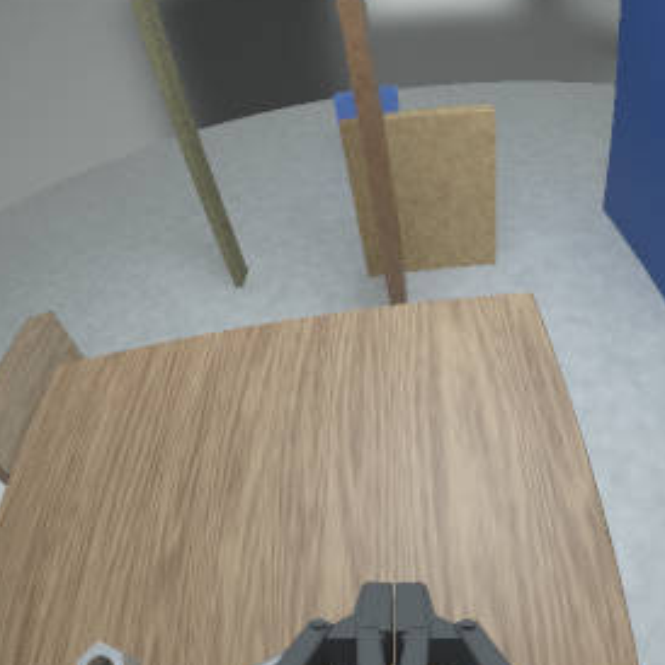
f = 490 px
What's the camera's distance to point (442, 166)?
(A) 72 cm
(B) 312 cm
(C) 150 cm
(C) 150 cm

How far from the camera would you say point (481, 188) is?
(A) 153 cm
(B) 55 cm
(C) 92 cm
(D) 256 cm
(A) 153 cm

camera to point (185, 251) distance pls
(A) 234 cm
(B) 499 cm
(A) 234 cm

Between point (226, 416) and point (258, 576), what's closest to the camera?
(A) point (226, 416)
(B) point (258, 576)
(B) point (258, 576)

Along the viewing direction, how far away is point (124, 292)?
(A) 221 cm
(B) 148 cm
(A) 221 cm

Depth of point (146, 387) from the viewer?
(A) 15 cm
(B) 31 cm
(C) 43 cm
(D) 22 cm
(C) 43 cm

